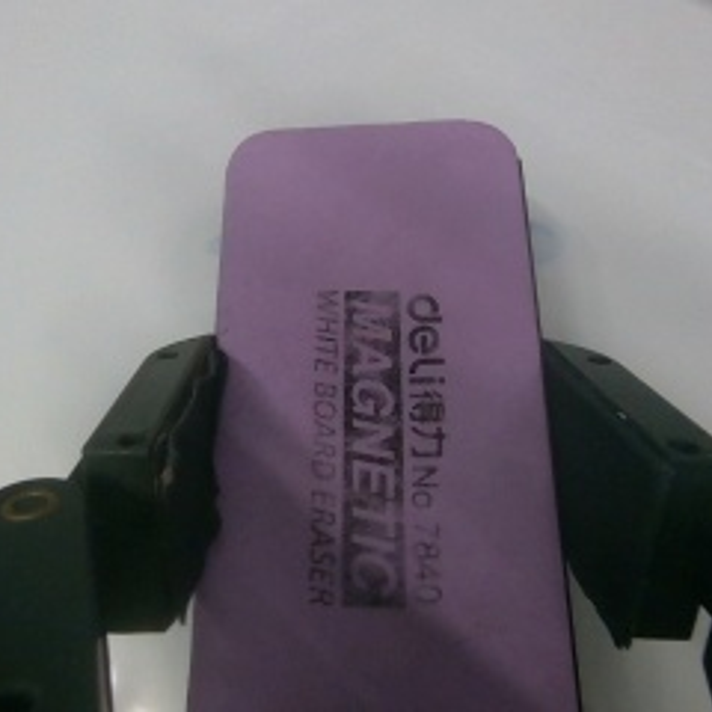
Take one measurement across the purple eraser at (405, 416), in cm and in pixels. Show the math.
Real size: about 4.4 cm
Edges: (221, 416), (544, 416)
Size in pixels = 544 - 221 = 323 px
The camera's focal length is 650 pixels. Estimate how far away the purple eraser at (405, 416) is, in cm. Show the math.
Depth = focal length * real size / size in pixels = 650 * 4.4 / 323 = 8.9 cm
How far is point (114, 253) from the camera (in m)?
0.143
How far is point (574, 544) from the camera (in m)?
0.082
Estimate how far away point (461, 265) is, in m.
0.095
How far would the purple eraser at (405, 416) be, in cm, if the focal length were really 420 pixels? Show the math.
Depth = focal length * real size / size in pixels = 420 * 4.4 / 323 = 5.7 cm
